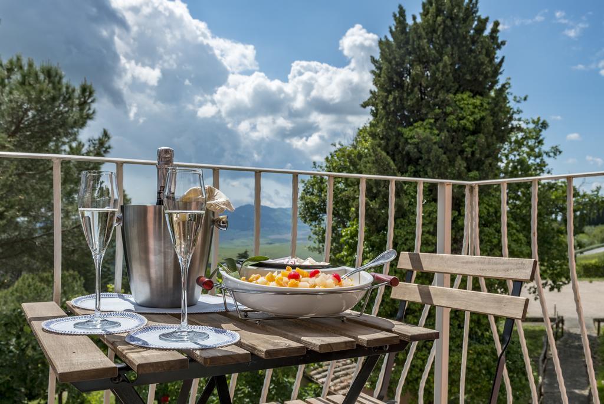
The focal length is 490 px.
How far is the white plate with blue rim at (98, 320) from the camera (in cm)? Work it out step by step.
Opposite edges: (41, 325), (147, 321)
Real span parallel to the image plane ≈ 21.1 cm
Span in the image = √((147 - 41)² + (325 - 321)²) = 106 px
Depth = focal length · real span / span in the image = 490 · 21.1 / 106 = 97.5 cm
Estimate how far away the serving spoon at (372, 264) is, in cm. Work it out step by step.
Opposite edges: (341, 278), (396, 251)
Real span parallel to the image plane ≈ 15.0 cm
Span in the image = √((396 - 341)² + (278 - 251)²) = 61 px
Depth = focal length · real span / span in the image = 490 · 15.0 / 61 = 120.5 cm
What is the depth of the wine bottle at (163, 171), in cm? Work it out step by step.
Opposite edges: (163, 146), (162, 204)
Real span parallel to the image plane ≈ 14.6 cm
Span in the image = √((163 - 162)² + (204 - 146)²) = 58 px
Depth = focal length · real span / span in the image = 490 · 14.6 / 58 = 123.3 cm
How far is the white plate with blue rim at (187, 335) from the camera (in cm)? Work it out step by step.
Opposite edges: (125, 337), (240, 337)
Real span parallel to the image plane ≈ 20.3 cm
Span in the image = 240 - 125 = 115 px
Depth = focal length · real span / span in the image = 490 · 20.3 / 115 = 86.5 cm
